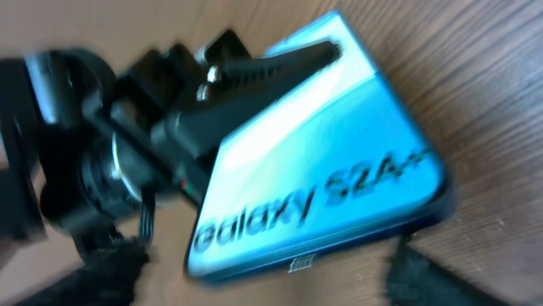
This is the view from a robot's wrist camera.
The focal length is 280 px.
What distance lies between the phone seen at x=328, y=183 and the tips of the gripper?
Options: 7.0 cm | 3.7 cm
3.7 cm

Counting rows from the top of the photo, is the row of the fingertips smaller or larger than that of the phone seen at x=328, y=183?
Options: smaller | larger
larger

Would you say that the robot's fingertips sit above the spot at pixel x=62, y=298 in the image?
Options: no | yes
yes

